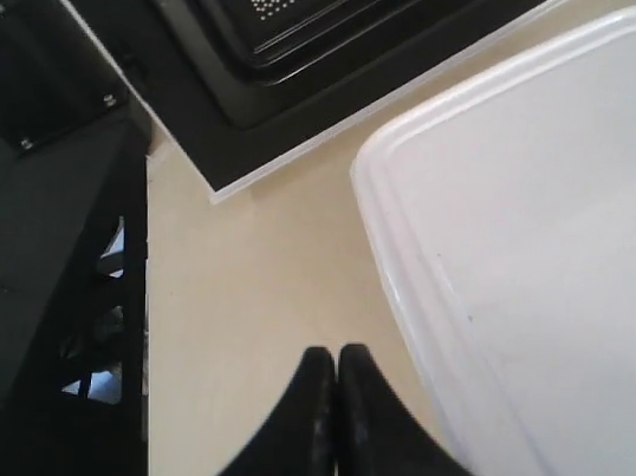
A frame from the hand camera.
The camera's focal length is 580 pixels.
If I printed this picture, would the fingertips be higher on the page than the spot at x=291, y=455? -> yes
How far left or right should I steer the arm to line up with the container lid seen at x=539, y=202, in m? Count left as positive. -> -0.087
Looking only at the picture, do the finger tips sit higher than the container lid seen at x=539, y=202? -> no
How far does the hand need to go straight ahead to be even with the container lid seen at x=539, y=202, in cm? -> 13.0
